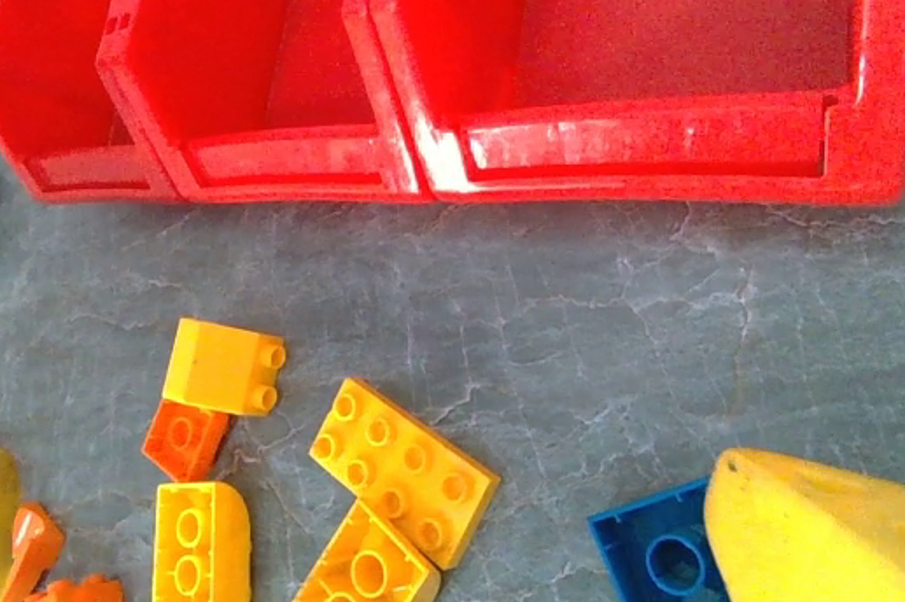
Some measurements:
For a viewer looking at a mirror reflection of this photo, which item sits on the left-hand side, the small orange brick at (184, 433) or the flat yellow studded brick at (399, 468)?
the flat yellow studded brick
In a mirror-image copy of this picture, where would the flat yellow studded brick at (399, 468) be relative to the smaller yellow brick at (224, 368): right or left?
left
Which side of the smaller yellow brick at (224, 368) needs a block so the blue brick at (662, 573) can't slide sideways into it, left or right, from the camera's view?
right
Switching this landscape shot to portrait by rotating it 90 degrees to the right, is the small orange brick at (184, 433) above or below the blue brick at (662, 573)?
above
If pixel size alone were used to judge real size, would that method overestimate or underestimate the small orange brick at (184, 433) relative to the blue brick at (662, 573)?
underestimate
